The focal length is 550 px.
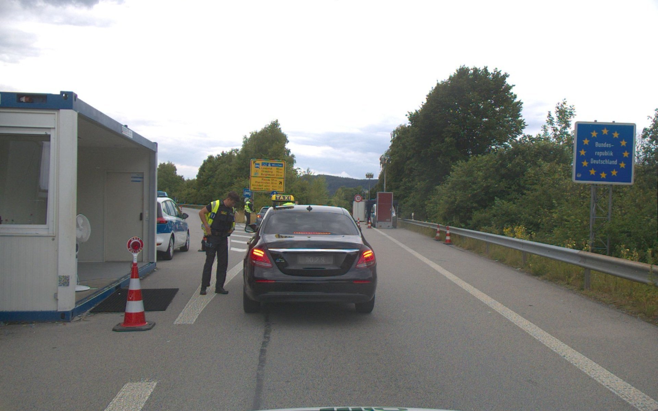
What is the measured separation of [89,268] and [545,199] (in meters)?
15.8

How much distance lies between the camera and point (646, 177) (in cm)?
1466

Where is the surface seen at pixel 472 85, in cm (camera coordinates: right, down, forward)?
(1070, -867, 4300)

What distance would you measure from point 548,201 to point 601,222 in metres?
4.97

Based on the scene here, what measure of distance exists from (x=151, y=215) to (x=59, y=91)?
6.22m

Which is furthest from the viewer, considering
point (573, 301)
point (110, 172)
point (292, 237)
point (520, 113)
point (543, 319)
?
point (520, 113)

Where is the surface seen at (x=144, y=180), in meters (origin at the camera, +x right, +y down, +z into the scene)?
(-4.42, -0.48, 12.90)

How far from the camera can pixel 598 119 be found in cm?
1453

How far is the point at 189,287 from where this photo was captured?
9.99 metres

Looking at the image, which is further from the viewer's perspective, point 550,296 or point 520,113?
point 520,113

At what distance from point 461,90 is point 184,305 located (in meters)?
37.6

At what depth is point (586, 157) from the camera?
14151 millimetres

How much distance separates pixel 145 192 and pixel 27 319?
621 cm

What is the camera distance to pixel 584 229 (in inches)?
582

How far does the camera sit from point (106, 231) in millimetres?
12771

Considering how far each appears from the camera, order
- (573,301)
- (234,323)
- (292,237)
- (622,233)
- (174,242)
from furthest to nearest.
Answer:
1. (174,242)
2. (622,233)
3. (573,301)
4. (292,237)
5. (234,323)

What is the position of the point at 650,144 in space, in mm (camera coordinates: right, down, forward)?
(8370, -1456, 14642)

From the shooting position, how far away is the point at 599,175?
1412cm

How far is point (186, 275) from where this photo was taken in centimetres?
1158

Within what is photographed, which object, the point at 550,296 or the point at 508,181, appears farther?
the point at 508,181

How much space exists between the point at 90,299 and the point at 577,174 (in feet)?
38.5

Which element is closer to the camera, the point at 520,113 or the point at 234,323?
the point at 234,323

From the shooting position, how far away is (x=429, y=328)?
6.88 meters
